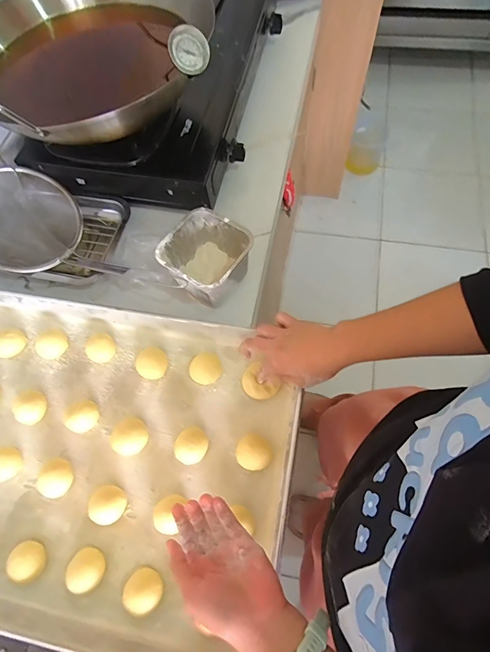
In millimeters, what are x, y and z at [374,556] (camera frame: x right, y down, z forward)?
(92, 164, 264)

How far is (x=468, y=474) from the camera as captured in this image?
0.178 m

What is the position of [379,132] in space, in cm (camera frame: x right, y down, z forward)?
(58.9, -84.5, 162.0)

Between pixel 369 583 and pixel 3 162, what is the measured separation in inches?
32.77

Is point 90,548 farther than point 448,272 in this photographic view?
No

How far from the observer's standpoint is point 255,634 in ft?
0.967

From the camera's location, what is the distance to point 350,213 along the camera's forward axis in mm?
1531

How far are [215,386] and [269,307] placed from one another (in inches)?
35.36

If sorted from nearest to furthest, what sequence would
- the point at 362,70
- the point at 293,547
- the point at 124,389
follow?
the point at 124,389, the point at 293,547, the point at 362,70

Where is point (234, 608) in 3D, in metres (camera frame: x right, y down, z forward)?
(-0.008, 0.230, 0.302)

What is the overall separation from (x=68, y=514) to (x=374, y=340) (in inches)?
17.53

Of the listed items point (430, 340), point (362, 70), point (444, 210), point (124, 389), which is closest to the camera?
point (430, 340)

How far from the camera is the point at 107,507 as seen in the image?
45.9 cm

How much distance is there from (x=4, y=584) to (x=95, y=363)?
29.1cm

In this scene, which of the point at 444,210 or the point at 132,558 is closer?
the point at 132,558

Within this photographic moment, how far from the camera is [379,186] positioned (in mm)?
1581

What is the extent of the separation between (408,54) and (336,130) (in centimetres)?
68.2

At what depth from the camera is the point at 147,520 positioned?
0.475 metres

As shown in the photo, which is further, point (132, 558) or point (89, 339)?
point (89, 339)

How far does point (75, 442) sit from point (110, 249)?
321 millimetres

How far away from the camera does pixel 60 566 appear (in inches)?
18.24

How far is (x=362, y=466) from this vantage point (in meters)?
0.381

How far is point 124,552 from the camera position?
0.461m
